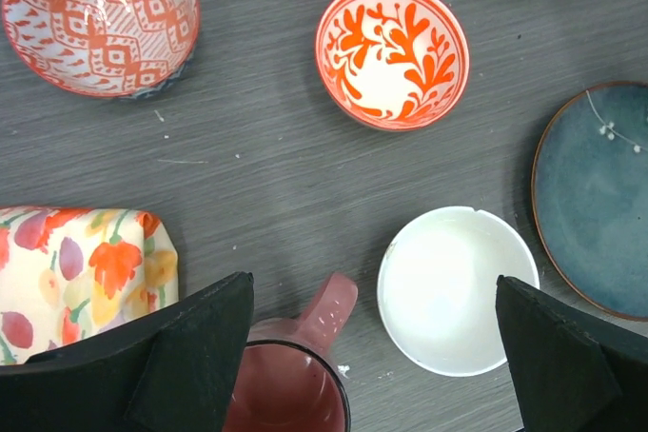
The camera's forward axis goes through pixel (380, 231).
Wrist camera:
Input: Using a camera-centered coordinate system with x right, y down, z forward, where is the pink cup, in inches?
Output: (-2.6, 5.1, 12.0)
